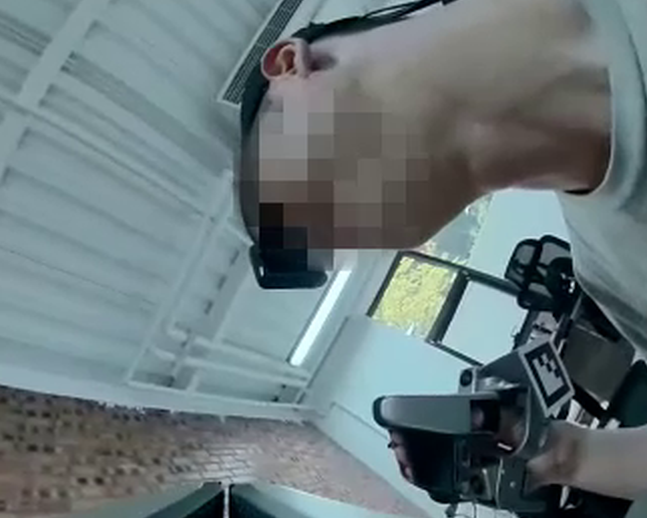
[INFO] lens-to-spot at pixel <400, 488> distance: 2.4 m.
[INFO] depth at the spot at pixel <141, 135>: 1.5 m.
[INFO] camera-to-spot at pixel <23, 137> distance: 1.0 m.
